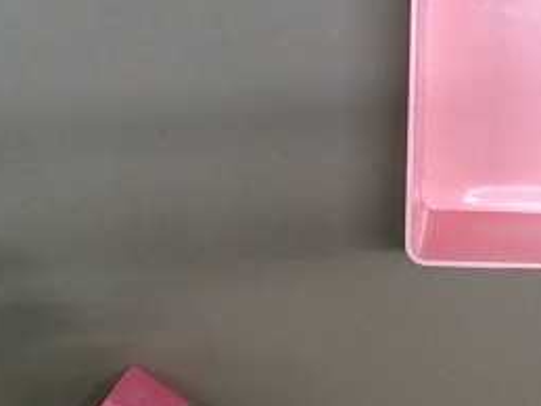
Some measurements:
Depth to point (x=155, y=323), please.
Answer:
Roughly 70.8 centimetres.
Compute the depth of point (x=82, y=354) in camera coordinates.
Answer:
Roughly 72.9 centimetres from the viewpoint.
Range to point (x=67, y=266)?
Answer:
I'd say 70.8 centimetres.
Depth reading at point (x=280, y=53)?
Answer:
The depth is 62.3 centimetres.
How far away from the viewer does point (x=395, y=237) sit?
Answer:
64.7 centimetres from the camera.
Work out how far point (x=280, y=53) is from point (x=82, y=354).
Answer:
They're about 31.1 centimetres apart.
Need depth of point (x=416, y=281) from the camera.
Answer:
Estimated at 65.5 centimetres.
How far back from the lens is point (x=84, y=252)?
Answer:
It's about 70.2 centimetres away.
